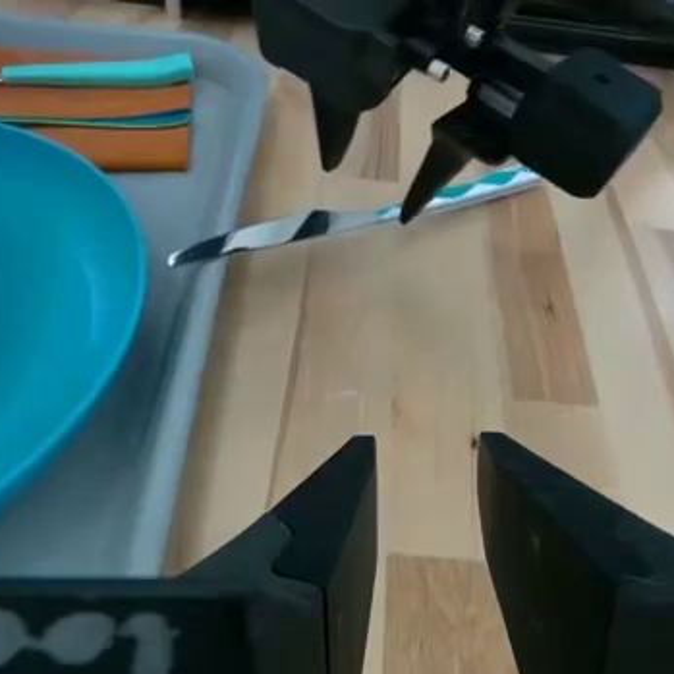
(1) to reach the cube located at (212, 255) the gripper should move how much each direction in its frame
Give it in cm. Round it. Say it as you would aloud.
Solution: Not in frame
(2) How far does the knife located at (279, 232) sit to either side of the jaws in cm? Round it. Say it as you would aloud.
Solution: Six centimetres left
